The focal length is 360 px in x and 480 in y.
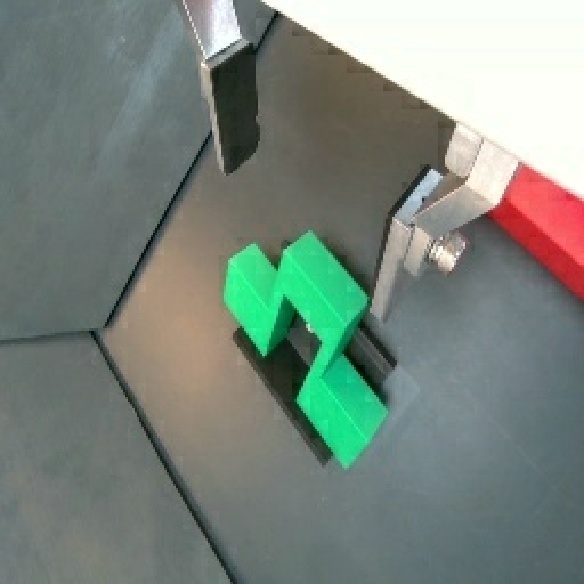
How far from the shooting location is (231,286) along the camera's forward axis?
1.067 ft

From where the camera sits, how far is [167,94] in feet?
1.206

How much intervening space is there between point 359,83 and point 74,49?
27.4cm

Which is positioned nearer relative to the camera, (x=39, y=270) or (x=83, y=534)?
(x=83, y=534)

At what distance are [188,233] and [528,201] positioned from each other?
318 millimetres

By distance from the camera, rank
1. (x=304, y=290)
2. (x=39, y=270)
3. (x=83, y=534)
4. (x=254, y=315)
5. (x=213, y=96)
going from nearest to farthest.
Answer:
(x=213, y=96)
(x=304, y=290)
(x=254, y=315)
(x=83, y=534)
(x=39, y=270)

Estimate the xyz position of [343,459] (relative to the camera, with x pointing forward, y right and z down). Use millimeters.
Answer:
(293, 48, 104)

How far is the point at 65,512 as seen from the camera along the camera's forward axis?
1.154ft

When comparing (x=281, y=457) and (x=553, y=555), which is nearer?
(x=553, y=555)

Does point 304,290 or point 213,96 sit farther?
point 304,290

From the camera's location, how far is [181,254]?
403 millimetres

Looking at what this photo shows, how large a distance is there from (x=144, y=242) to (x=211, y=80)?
1.006ft

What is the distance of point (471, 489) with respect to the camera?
11.38 inches

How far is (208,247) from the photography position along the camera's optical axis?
39.0 cm

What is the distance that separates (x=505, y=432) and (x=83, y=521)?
1.292 ft

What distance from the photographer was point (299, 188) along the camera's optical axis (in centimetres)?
35.5

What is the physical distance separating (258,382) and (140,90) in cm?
25.4

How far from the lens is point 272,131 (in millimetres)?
369

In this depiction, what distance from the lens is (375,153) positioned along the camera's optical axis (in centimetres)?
33.0

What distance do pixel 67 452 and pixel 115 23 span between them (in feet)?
1.088

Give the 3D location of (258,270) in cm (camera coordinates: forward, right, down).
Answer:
(31.5, -2.4, -1.4)

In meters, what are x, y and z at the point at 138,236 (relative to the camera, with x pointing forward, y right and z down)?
(0.406, -0.169, -0.047)

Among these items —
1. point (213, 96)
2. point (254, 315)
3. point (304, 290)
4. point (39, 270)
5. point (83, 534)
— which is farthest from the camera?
point (39, 270)
